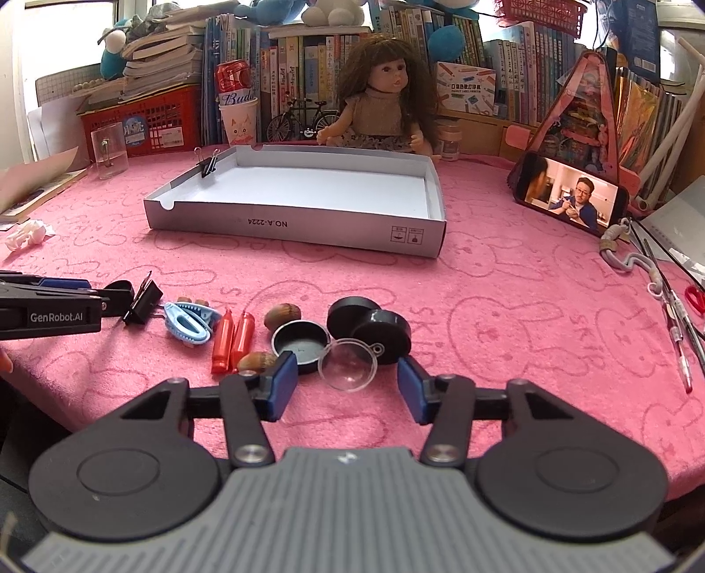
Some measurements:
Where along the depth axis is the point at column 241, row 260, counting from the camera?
Looks like 0.271m.

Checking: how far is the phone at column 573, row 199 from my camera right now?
The phone at column 573, row 199 sits about 0.367m away.

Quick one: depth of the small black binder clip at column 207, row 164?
Maybe 0.402m.

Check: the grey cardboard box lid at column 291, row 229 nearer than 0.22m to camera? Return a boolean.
false

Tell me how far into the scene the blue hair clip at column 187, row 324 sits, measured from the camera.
Roughly 0.194m.

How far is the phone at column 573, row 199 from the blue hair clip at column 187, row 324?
Around 0.472m.

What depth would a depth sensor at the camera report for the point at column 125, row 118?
The camera is 0.597m from the point at column 125, row 118.

